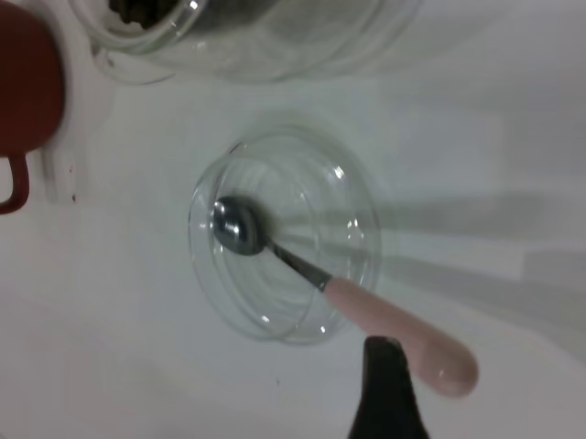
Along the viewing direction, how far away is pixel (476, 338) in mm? 188 millimetres.
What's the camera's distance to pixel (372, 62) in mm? 198 millimetres.
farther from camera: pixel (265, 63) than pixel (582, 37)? Yes.
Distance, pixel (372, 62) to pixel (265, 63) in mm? 51 millimetres.
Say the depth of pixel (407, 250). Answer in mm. 200 millimetres.
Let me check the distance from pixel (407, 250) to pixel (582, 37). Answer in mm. 85 millimetres.
